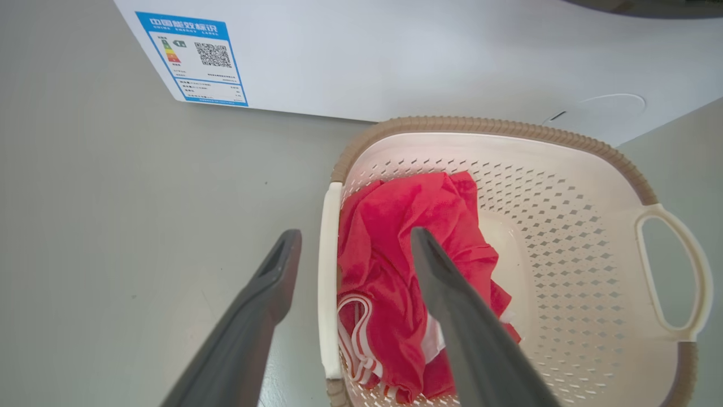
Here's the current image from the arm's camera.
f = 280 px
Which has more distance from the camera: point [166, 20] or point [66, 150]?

point [66, 150]

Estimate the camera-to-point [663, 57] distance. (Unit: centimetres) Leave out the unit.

24.9

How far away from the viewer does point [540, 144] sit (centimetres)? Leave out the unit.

25.9

